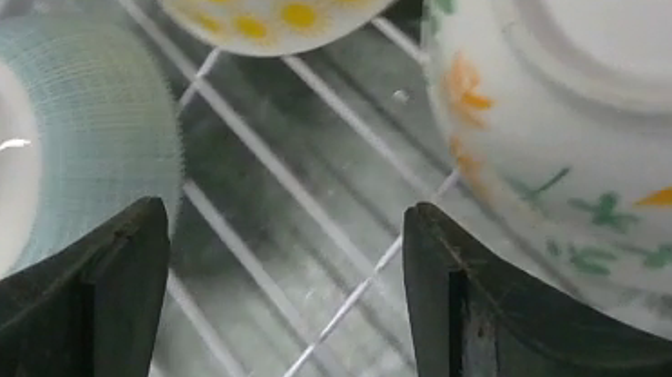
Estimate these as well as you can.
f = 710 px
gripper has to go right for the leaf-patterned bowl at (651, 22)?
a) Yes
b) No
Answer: a
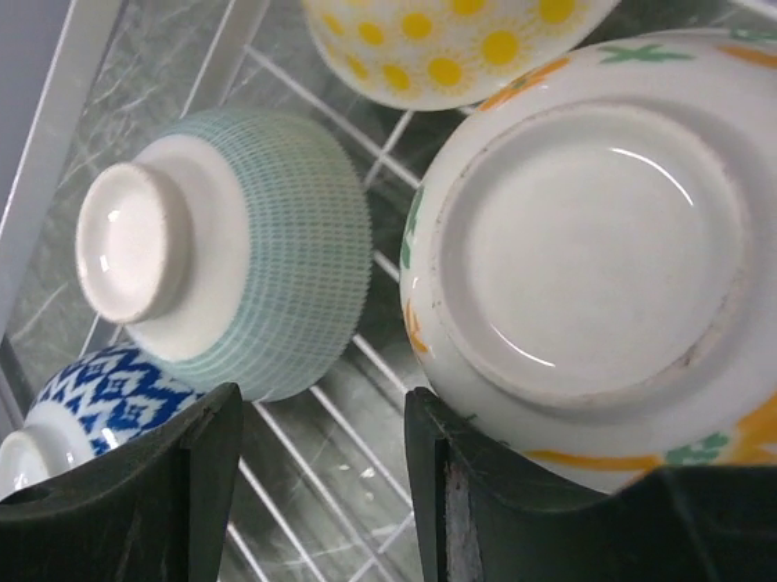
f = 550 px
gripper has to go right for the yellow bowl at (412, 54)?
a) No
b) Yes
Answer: b
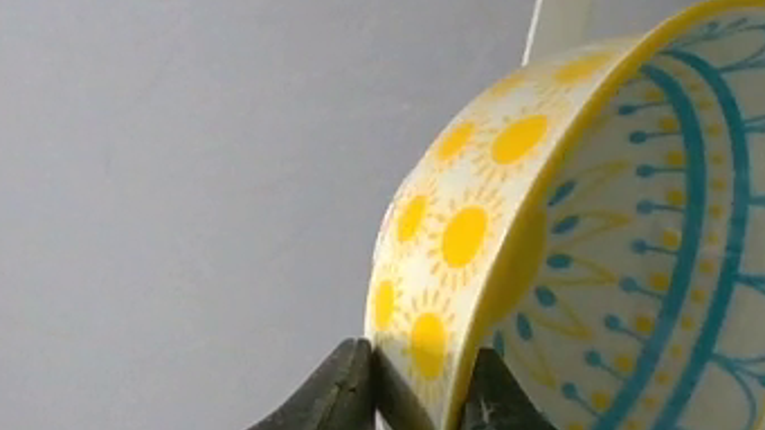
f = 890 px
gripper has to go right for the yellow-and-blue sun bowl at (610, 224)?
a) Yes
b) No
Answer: a
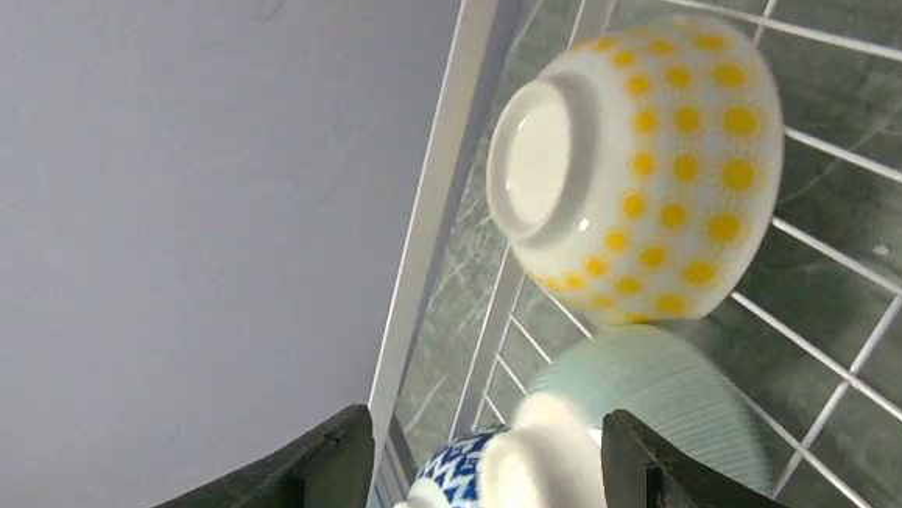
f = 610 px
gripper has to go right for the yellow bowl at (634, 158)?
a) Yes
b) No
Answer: a
